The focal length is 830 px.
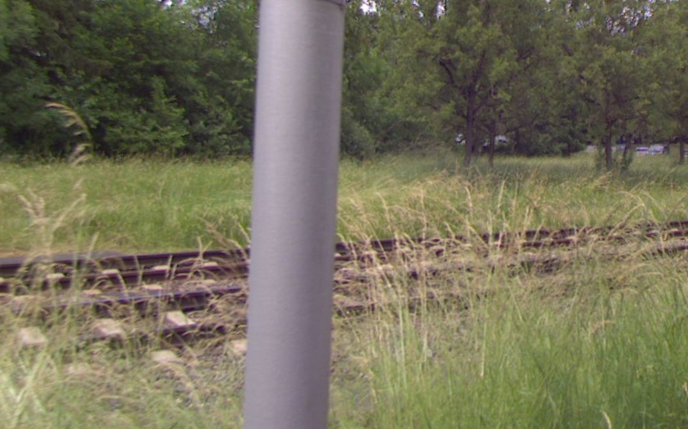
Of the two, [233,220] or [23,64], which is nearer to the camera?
[233,220]

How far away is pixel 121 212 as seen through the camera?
50.5 feet

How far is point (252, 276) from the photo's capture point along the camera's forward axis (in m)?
10.2

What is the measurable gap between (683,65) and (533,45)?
1301cm

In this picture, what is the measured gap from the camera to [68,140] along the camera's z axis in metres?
29.6

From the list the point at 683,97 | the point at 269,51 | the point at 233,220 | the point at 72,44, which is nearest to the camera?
the point at 233,220

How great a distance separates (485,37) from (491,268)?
49.8ft

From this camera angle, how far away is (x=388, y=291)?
919cm

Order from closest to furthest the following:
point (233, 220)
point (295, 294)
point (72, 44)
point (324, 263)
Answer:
point (295, 294), point (324, 263), point (233, 220), point (72, 44)

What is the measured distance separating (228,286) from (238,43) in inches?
1077

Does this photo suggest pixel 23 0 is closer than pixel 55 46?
Yes

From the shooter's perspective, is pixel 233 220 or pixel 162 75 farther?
pixel 162 75

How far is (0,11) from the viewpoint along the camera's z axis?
27176 millimetres

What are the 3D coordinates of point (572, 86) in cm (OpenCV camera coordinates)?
(922, -497, 3254)

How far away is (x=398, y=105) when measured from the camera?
25.8 meters

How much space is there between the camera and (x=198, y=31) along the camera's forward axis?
36.6m

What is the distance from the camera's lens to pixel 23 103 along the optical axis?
28.8 metres

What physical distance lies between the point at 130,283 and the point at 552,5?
65.5ft

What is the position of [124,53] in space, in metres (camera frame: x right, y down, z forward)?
(-7.44, -5.39, 29.92)

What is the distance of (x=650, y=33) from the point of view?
95.8ft

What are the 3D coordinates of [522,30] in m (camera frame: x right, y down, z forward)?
(5.74, -5.69, 25.96)

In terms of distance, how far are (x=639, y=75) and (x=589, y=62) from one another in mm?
2387

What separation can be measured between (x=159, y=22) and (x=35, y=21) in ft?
13.1
